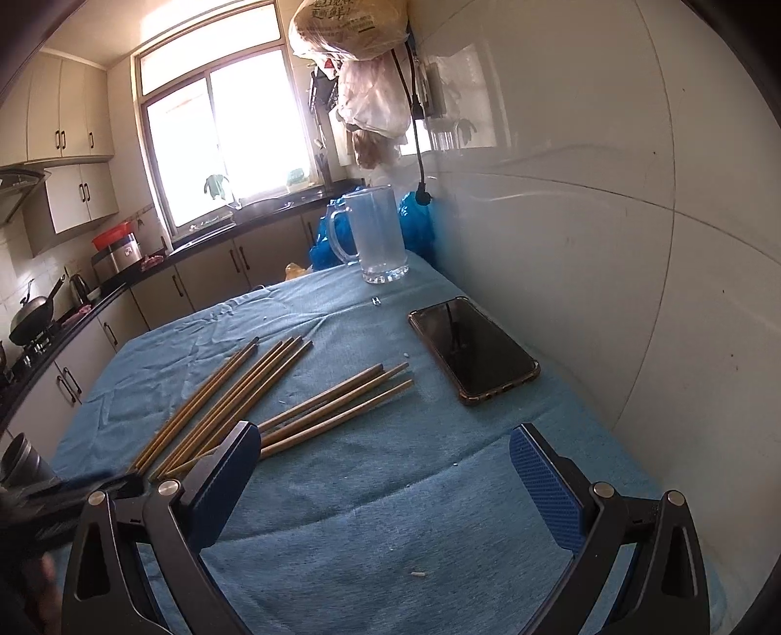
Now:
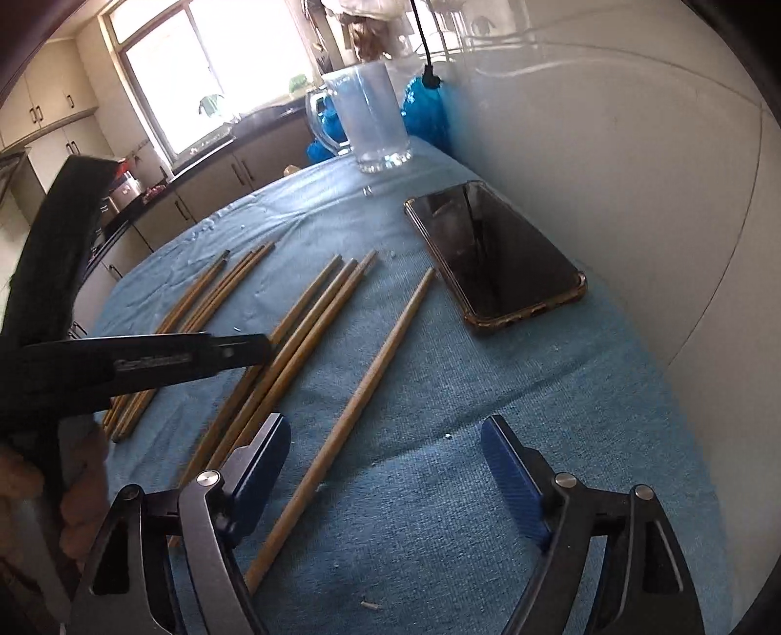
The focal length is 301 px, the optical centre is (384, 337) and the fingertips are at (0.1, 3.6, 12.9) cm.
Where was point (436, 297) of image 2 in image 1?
[438, 383]
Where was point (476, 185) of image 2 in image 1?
[462, 300]
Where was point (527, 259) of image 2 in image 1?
[499, 353]
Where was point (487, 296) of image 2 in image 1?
[473, 380]
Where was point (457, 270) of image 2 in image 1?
[451, 363]
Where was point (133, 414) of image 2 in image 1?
[176, 460]
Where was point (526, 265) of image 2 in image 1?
[499, 357]
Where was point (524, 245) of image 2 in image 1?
[497, 343]
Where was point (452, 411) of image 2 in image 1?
[456, 450]
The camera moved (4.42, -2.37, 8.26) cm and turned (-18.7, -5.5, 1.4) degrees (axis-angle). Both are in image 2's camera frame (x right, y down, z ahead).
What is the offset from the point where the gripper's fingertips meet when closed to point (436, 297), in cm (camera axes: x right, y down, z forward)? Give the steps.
Match in image 1: (438, 383)
Lens distortion: small
Corrected for the turn = (438, 383) rotated by (18.7, 5.5, -1.4) degrees = (469, 282)
Disparity in x = 469 - 436 = 33 px
Pixels from centre = 469 - 384 = 85 px
Depth = (focal length × move right - pixels from centre × move ahead) / disparity = (301 × 4.42 - 85 × 8.26) / 33 = (1330.42 - 702.1) / 33 = 628.32 / 33 = 19.0 cm
Right of the camera = (x - centre x) × depth / focal length = (436 - 384) × 19.0 / 301 = 3.3 cm
Down from the camera = (y - centre y) × depth / focal length = (297 - 337) × 19.0 / 301 = -2.5 cm
From the fingertips = (right, down, depth) - fingertips = (3.3, -2.5, 19.0) - (0.1, 3.6, 12.9) = (3.2, -6.1, 6.1) cm
Would closing now pinch that exact spot? no
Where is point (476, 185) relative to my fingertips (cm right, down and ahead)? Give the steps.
Match in image 1: (462, 300)
Lens distortion: too large to triangulate
Depth ≈ 24.9 cm
Right of the camera ≈ 8.7 cm
Down from the camera ≈ -14.5 cm
From the fingertips = (right, down, depth) - fingertips = (8.7, -14.5, 24.9) - (0.1, 3.6, 12.9) = (8.6, -18.1, 12.0) cm
Would closing now pinch that exact spot? no
